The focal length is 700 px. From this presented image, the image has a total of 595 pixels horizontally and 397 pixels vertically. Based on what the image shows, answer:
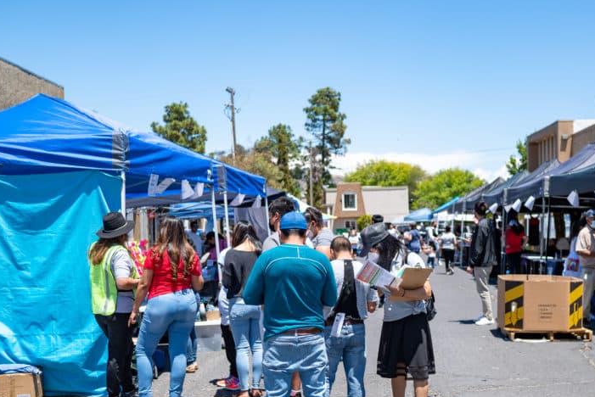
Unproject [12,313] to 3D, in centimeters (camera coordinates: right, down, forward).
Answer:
(-302, 123, 755)

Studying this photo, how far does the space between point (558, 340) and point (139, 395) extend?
6.63m

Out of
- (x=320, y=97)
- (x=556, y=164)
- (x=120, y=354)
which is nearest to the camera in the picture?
(x=120, y=354)

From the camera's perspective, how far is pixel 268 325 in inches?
192

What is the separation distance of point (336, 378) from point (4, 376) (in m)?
3.53

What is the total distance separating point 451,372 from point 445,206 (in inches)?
1054

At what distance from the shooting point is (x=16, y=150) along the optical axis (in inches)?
296

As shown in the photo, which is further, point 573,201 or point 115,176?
point 573,201

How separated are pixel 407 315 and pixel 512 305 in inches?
215

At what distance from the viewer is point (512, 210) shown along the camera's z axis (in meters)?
19.9

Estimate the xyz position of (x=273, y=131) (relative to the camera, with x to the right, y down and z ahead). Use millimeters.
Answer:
(-2607, -7407, 78440)

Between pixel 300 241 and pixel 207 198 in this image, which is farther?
pixel 207 198

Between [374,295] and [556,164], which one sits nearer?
[374,295]

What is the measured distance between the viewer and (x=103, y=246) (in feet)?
22.9

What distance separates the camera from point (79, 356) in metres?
7.40

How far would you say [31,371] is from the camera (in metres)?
7.26

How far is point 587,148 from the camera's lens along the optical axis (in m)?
14.8

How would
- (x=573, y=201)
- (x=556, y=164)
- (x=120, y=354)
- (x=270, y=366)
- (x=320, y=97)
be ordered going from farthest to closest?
1. (x=320, y=97)
2. (x=556, y=164)
3. (x=573, y=201)
4. (x=120, y=354)
5. (x=270, y=366)

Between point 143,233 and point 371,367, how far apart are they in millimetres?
21516

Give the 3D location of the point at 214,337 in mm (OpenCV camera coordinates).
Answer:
(-1204, 2016, 10105)

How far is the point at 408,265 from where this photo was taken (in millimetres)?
5565

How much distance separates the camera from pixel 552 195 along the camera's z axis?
13.1 metres

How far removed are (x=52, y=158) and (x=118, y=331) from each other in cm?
204
